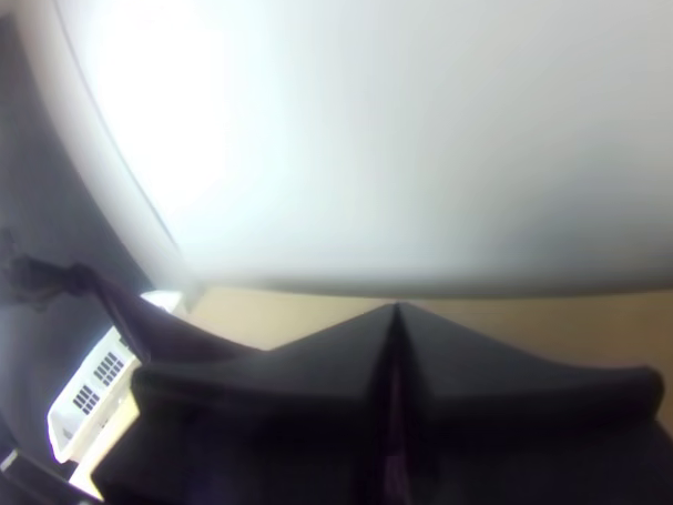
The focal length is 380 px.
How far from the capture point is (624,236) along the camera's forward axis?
0.46 m

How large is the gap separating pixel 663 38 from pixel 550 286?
454 millimetres

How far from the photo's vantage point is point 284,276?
97.3 centimetres

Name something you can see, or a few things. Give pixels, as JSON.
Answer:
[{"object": "t-shirt", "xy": [161, 330]}]

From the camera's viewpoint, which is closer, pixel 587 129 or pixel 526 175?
pixel 587 129

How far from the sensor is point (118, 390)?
722 mm

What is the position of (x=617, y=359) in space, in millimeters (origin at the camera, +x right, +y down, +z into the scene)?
(320, 137, 346)

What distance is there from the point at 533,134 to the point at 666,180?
21.3 cm

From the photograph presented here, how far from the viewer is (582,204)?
1.536 ft

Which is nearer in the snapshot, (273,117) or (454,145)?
(454,145)

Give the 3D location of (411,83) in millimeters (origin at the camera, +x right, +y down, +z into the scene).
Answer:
(99, -232, 480)

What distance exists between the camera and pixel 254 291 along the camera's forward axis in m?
0.83

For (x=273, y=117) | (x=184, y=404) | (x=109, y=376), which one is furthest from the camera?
(x=109, y=376)

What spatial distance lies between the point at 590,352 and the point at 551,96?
327 millimetres

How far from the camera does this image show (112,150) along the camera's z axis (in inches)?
42.85

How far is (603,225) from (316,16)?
1.753ft

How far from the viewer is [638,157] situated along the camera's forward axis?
0.38m

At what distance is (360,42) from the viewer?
0.47 m
